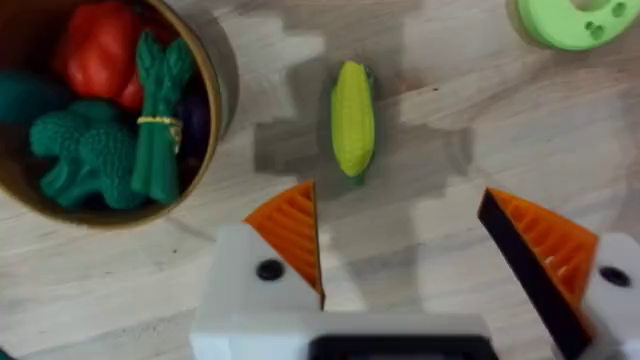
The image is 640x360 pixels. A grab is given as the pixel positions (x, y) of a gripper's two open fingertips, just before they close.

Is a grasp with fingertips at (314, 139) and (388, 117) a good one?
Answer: Yes

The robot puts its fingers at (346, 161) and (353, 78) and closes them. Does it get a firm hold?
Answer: No

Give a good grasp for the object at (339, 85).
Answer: [[316, 120], [383, 125]]

